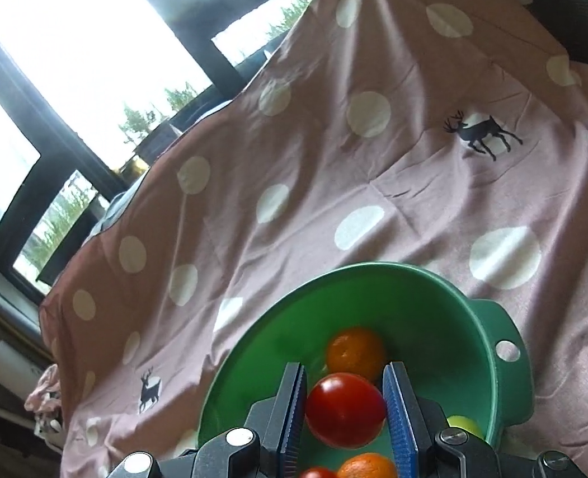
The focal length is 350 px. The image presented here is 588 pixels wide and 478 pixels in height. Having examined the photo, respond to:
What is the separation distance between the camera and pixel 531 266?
22.5 cm

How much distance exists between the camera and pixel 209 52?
1079mm

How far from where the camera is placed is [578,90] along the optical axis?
1.002 feet

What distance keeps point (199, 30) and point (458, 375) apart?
126.6cm

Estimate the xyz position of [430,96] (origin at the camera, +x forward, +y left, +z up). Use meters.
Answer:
(0.411, -0.174, 0.197)

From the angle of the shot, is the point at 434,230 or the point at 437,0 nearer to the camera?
the point at 434,230

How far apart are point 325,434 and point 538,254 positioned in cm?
22.9

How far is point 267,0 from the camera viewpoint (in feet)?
3.435

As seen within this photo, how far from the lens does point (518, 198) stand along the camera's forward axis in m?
0.285

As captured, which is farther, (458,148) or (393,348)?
(458,148)

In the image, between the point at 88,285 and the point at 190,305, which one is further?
the point at 88,285

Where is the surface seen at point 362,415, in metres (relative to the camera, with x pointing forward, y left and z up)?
(0.103, -0.022, -0.059)

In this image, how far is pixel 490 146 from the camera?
0.351 metres

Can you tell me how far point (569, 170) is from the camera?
26.7 cm

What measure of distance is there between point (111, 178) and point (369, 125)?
106.2 centimetres

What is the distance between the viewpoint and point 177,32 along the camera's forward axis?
101.4 cm

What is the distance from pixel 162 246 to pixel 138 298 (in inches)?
4.80
